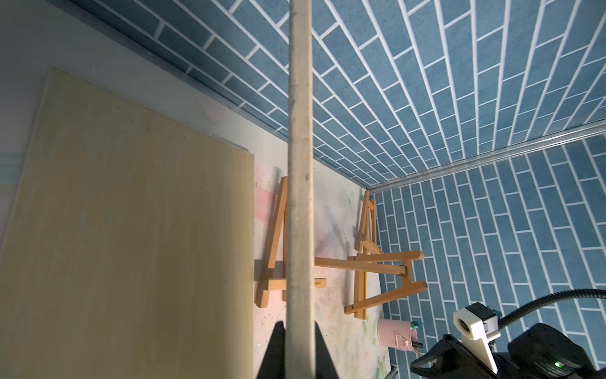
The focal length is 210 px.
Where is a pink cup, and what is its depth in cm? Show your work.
Pixel: (395, 332)
Opposite edges: (377, 332), (417, 337)
Apparent size = √((417 − 377)² + (337 − 332)²) = 40 px
Real size ≈ 15.5 cm
Depth = focal length × real size / apparent size = 210 × 15.5 / 40 = 81.4 cm
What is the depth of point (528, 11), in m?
0.33
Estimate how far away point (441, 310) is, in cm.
83.6
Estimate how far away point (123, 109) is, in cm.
30.5
